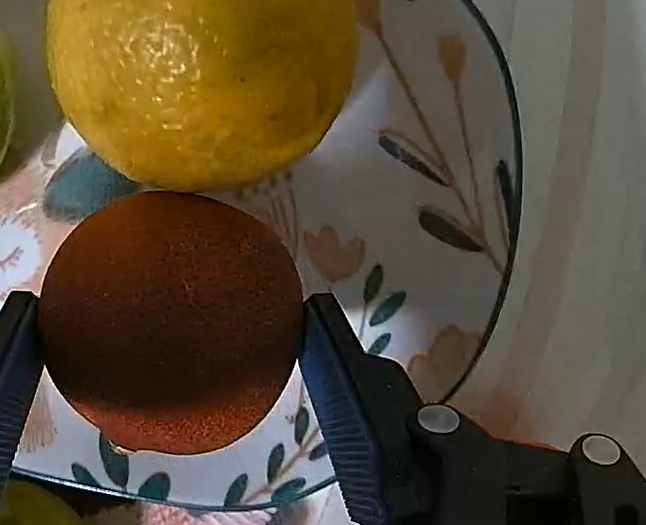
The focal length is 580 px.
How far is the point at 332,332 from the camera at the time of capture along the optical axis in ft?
0.336

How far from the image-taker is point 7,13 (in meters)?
0.133

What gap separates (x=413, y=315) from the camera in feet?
0.471

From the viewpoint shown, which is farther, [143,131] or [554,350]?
[554,350]

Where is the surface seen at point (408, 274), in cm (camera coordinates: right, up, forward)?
(2.2, -0.3, 14.5)

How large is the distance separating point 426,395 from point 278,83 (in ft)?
0.268

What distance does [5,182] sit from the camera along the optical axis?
0.142 m

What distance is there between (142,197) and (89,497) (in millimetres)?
114

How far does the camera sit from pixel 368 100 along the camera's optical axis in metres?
0.142

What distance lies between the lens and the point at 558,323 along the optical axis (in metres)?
0.167

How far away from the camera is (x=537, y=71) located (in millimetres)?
156

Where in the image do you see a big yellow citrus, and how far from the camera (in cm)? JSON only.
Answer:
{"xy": [203, 36], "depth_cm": 8.5}

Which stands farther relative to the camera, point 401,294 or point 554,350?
point 554,350

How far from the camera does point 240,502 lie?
13.6 centimetres

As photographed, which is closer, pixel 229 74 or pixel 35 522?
pixel 229 74

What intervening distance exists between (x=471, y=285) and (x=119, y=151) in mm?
85

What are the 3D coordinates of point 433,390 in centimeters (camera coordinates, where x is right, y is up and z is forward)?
(2.7, -3.1, 13.6)

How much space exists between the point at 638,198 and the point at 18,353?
6.77 inches
